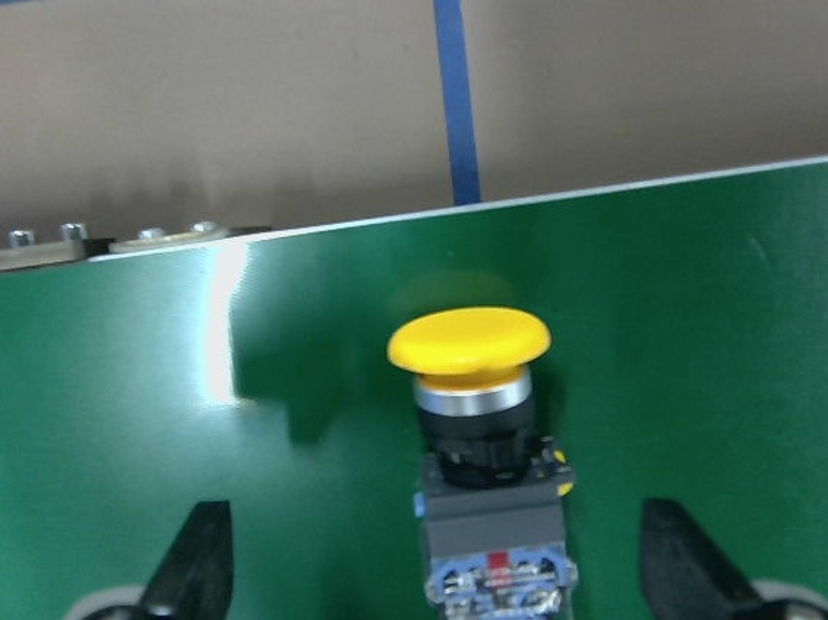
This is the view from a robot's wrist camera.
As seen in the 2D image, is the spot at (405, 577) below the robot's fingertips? Yes
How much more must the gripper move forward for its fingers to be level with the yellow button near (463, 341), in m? Around 0.017 meters
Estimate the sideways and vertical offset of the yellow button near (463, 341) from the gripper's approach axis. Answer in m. Right: 0.006 meters, up: 0.038 meters
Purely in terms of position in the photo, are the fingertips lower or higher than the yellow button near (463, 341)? Lower
